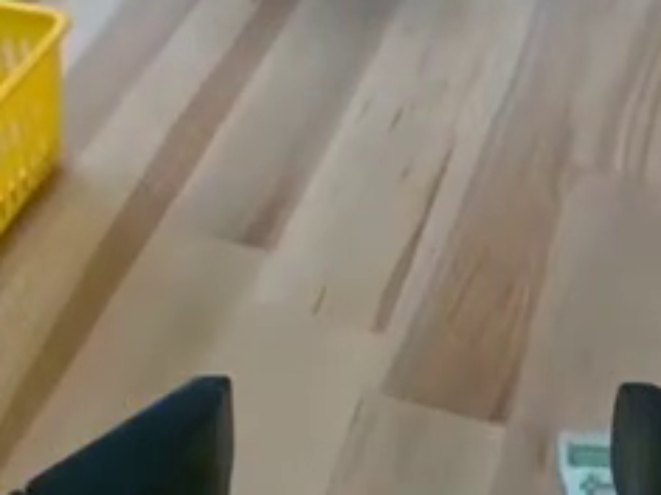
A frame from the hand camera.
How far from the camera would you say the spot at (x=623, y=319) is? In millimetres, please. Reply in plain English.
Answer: It's about 292mm away.
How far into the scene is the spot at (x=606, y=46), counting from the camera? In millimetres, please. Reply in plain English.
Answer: The spot at (x=606, y=46) sits about 392mm away.
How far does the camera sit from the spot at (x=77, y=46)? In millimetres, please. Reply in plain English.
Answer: It's 402mm away.
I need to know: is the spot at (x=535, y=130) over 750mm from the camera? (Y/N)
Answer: N
